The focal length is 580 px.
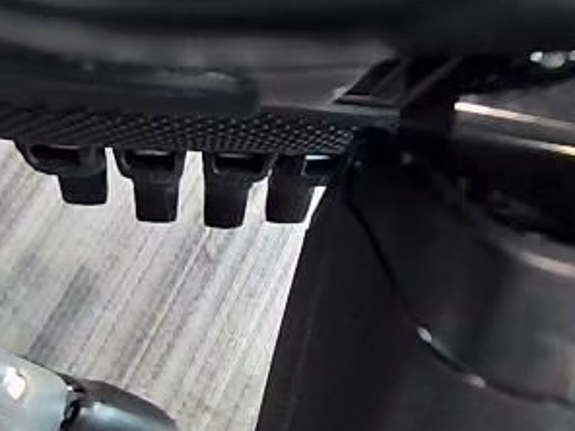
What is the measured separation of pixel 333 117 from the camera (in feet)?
0.217

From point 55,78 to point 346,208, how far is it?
0.034m

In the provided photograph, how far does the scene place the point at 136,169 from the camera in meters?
0.122

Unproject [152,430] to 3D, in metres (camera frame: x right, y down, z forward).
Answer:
(-0.116, 0.185, 0.479)

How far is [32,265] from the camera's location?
0.540m

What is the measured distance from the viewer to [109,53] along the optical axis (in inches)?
2.21

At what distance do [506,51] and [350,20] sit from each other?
0.61 inches

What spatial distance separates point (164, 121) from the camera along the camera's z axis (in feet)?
0.249

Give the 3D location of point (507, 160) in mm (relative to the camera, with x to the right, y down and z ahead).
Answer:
(20, -5, 57)

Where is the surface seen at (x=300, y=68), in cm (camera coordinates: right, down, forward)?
(0.1, -1.4, 5.9)

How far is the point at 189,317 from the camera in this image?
575mm

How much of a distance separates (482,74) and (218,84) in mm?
25

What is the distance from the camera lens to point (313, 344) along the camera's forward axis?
0.205 feet

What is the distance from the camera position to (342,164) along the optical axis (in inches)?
2.99

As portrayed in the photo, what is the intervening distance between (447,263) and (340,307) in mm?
13

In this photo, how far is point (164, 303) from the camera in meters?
0.571

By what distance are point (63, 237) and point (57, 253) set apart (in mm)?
17
